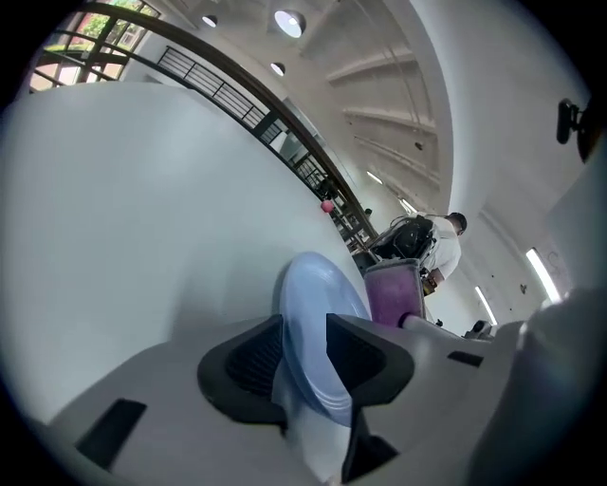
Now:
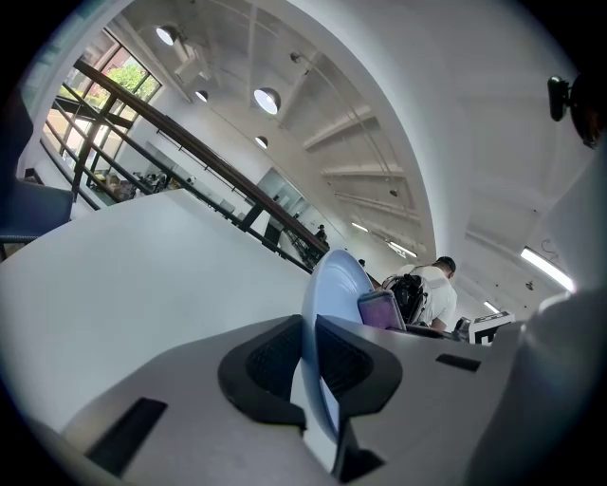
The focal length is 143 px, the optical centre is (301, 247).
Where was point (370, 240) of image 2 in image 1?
[382, 193]
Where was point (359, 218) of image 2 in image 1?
[376, 168]
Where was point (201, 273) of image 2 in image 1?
[206, 138]
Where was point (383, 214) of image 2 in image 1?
[402, 169]
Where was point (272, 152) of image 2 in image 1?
[289, 81]
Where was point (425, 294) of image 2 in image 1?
[434, 240]
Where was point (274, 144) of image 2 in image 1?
[292, 73]
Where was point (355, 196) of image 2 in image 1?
[375, 143]
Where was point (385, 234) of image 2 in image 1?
[399, 190]
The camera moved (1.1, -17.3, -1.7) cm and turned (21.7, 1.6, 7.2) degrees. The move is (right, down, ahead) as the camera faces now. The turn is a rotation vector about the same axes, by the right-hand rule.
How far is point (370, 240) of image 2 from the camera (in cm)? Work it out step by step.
Same point in image 1: (382, 193)
Lens distortion: too large to triangulate
Estimated depth ≈ 554.8 cm
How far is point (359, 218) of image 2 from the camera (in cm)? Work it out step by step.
Same point in image 1: (376, 168)
Lens distortion: too large to triangulate
Estimated depth ≈ 606.2 cm
